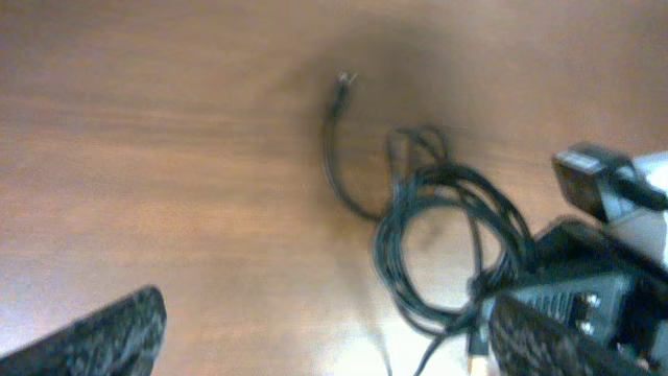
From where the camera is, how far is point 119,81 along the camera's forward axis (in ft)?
0.96

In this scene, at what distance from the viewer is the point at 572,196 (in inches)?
8.68

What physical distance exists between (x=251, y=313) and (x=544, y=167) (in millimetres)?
383

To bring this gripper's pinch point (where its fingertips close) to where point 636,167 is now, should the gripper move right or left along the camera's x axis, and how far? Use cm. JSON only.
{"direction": "right", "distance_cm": 16.8}

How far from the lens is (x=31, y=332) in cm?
26.1

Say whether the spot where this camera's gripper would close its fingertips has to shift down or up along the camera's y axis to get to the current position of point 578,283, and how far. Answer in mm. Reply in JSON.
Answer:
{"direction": "down", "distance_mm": 22}

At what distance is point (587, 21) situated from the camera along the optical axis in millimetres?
462

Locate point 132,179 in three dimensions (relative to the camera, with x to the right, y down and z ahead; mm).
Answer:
(-174, -8, 289)

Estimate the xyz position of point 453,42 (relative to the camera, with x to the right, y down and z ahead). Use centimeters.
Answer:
(13.9, -17.2, 39.6)

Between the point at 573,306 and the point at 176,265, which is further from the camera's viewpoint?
the point at 176,265

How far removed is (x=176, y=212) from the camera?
0.976ft

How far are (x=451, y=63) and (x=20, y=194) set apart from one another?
1.418ft

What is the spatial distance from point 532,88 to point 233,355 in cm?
45.7

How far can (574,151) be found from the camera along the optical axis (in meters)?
0.21

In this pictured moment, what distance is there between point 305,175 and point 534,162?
290 millimetres

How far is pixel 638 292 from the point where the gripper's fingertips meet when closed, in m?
0.20

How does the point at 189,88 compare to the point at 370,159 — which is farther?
the point at 370,159

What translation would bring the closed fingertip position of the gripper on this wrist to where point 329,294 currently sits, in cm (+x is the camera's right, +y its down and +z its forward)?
(-0.4, 6.9, 23.6)

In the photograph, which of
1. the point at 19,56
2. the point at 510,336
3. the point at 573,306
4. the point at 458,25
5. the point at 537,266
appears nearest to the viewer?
the point at 510,336

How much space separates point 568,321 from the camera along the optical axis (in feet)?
0.66

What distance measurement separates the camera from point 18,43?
27.3 cm

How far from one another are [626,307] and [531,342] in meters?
0.17

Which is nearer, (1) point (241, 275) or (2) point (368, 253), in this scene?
(1) point (241, 275)

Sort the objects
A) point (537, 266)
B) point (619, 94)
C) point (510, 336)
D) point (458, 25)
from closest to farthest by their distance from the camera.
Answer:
point (510, 336) → point (537, 266) → point (458, 25) → point (619, 94)

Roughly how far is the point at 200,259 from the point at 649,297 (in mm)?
317

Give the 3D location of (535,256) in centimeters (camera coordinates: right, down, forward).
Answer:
(13.9, 4.7, 23.2)

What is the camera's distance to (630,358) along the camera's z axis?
19.6 centimetres
